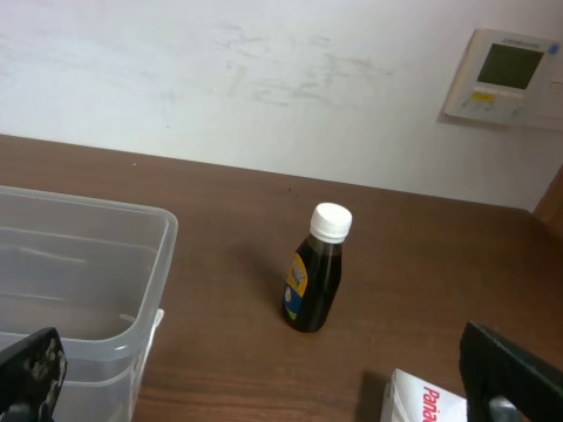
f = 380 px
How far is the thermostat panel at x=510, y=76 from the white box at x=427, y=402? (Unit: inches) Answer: My estimate is 21.8 in.
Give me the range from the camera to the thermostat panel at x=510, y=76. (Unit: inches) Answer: That's 24.4 in.
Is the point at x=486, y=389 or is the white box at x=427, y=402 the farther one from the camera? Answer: The white box at x=427, y=402 is further away.
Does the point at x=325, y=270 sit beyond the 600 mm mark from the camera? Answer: no
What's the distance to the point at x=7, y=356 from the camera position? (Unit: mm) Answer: I'd say 68 mm.
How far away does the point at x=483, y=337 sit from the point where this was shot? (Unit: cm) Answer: The camera is 8.5 cm from the point at x=483, y=337.
